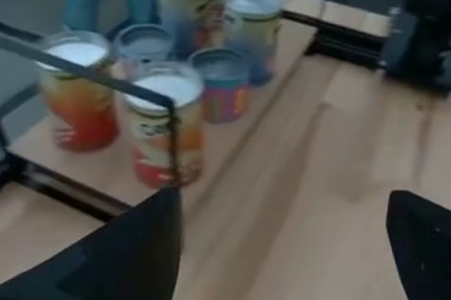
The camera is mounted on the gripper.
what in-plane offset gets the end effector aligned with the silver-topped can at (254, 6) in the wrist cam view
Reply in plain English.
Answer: You point straight at the silver-topped can at (254, 6) after moving 0.4 inches to the left and 0.7 inches up.
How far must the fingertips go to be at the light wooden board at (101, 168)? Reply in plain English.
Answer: Measured at the fingertips, my distance to the light wooden board at (101, 168) is 14.5 inches.
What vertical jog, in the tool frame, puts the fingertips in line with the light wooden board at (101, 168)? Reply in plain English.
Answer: In the gripper's frame, the vertical correction needed to align with the light wooden board at (101, 168) is 4.9 inches down.
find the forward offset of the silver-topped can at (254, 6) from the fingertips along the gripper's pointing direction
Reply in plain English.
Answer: The remaining forward travel before the fingers are even with the silver-topped can at (254, 6) is 16.7 inches.
